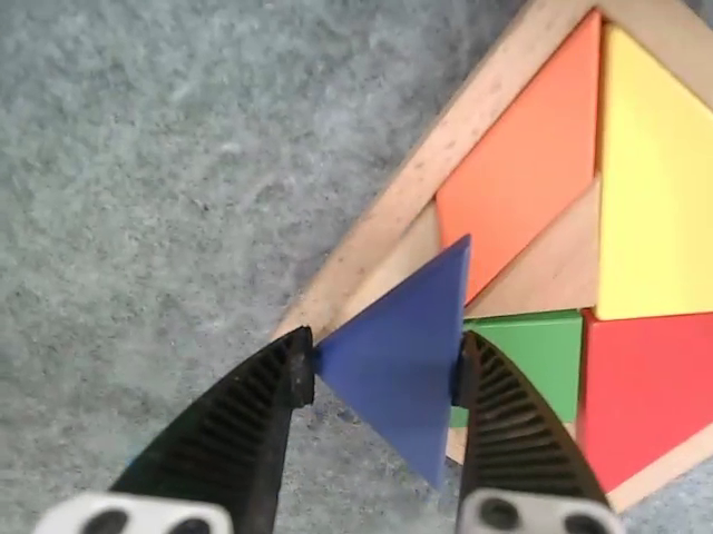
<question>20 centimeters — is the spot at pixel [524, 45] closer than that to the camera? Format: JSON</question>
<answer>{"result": true}</answer>
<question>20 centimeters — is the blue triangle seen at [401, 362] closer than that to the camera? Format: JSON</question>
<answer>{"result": true}</answer>
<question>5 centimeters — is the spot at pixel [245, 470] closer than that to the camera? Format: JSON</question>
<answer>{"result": false}</answer>
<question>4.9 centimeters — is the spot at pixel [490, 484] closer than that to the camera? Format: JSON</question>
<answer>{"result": false}</answer>
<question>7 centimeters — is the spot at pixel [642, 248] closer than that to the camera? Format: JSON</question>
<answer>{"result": false}</answer>
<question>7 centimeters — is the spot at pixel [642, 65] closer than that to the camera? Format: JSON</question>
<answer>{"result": false}</answer>
